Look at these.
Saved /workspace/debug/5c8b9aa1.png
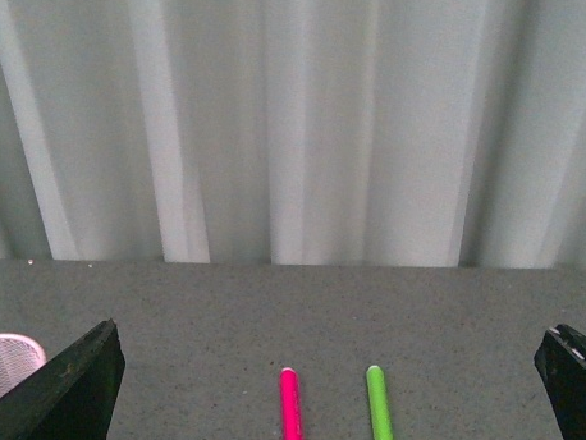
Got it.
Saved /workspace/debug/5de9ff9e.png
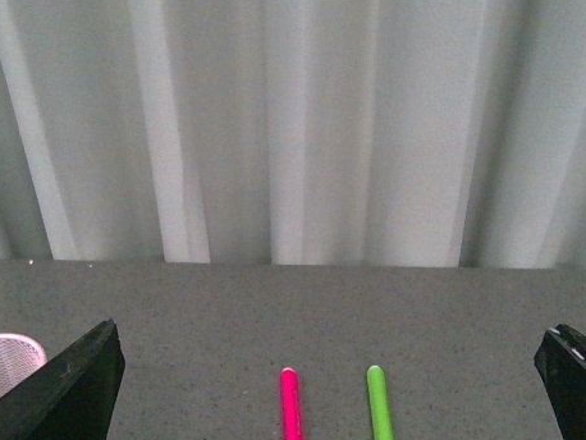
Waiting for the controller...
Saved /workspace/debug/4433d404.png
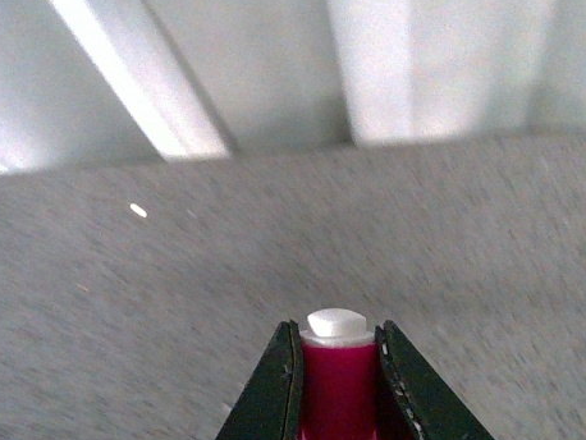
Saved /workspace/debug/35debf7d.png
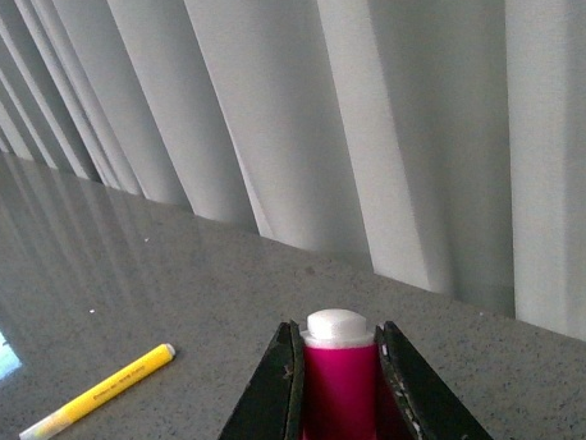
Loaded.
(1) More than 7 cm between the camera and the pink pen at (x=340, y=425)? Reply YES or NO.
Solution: YES.
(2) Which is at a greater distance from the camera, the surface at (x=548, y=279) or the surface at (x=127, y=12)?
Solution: surface at (x=127, y=12)
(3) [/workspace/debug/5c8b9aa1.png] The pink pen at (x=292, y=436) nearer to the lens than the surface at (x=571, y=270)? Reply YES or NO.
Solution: YES.
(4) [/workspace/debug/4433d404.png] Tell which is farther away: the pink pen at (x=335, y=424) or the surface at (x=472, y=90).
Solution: surface at (x=472, y=90)
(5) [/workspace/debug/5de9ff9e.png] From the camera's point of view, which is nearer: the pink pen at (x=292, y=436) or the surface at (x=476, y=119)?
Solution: pink pen at (x=292, y=436)
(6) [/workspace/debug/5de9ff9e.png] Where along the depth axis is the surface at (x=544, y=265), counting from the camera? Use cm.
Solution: 65.7
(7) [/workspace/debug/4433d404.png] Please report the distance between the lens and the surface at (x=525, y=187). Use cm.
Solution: 25.3
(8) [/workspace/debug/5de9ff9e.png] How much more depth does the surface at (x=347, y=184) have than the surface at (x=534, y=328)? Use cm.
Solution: 8.9
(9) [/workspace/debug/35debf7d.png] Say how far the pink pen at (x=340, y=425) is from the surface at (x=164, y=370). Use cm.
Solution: 38.5
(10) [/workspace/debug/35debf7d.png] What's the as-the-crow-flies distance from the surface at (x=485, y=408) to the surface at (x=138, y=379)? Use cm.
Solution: 27.6
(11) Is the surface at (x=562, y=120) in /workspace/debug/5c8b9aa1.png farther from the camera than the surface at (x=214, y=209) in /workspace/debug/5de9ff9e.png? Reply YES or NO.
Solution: NO.
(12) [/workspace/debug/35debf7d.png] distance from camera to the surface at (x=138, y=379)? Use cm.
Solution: 43.1
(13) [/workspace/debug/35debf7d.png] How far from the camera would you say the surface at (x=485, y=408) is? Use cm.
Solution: 33.7
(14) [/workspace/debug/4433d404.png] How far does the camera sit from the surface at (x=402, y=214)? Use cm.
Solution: 26.1
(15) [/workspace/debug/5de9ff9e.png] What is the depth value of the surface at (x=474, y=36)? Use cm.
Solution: 50.4
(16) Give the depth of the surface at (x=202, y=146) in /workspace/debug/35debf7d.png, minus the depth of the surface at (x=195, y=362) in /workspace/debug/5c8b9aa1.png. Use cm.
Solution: 12.8
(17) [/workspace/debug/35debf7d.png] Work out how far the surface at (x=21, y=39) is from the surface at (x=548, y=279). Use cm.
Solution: 93.6
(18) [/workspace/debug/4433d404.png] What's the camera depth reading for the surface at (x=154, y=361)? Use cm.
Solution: 25.4
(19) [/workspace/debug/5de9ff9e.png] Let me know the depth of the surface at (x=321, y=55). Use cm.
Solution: 53.8
